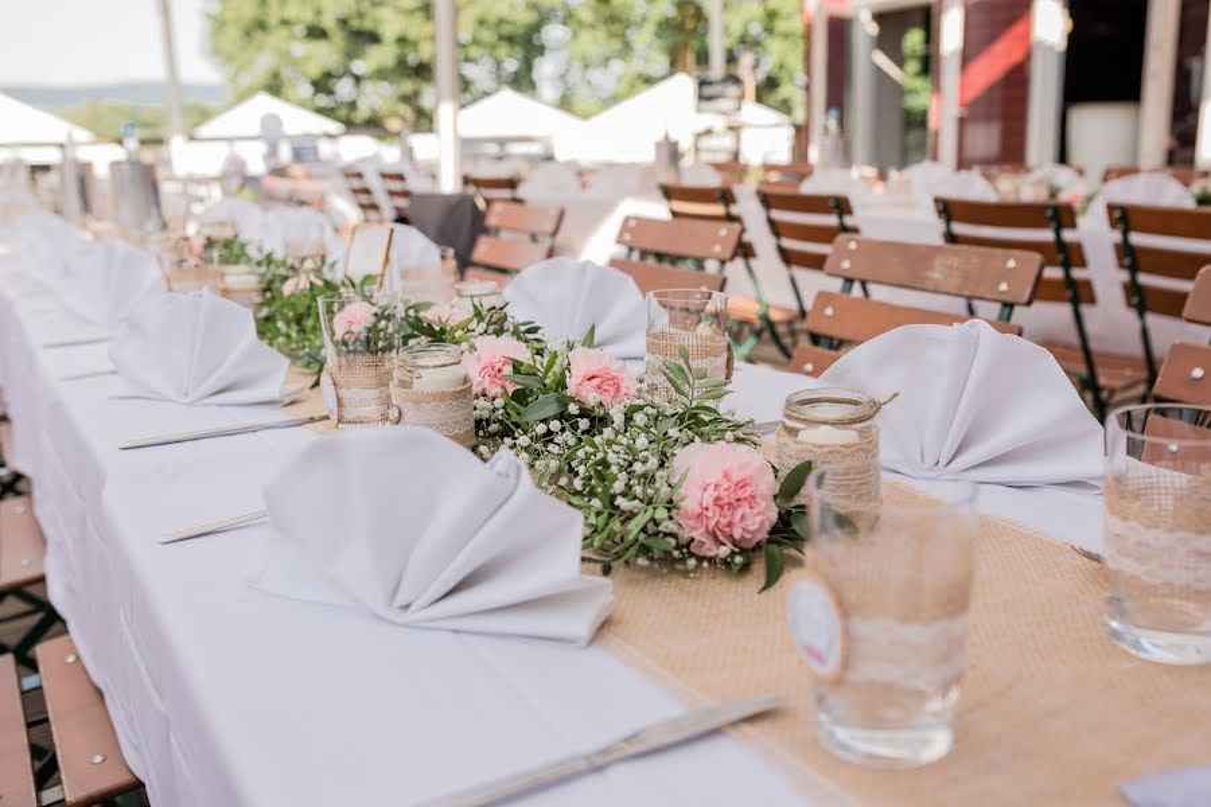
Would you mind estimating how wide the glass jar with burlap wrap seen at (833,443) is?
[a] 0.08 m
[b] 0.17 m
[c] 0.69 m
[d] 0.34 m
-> a
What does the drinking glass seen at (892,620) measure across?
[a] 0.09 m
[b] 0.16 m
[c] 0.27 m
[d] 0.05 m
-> a
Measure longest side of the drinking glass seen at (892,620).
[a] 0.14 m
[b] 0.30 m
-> a
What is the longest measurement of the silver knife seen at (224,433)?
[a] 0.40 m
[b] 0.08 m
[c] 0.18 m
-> c
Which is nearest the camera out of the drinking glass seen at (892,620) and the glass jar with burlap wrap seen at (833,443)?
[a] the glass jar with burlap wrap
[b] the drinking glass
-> b
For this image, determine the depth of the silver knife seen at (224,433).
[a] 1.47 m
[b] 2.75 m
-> a
